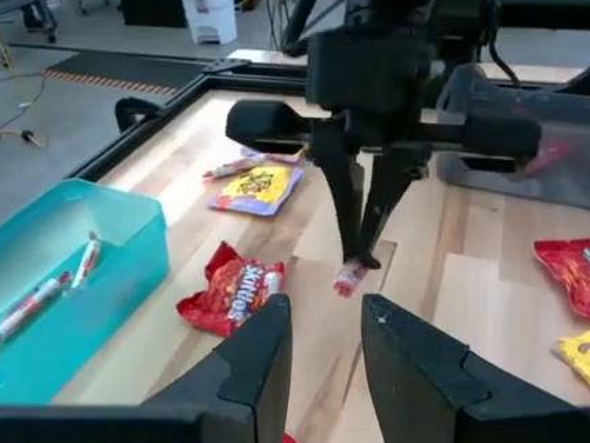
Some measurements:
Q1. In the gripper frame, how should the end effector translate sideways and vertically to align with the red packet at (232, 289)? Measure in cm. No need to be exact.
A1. 6 centimetres left, 11 centimetres down

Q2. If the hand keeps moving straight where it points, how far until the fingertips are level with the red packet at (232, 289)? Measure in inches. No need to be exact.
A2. 9 inches

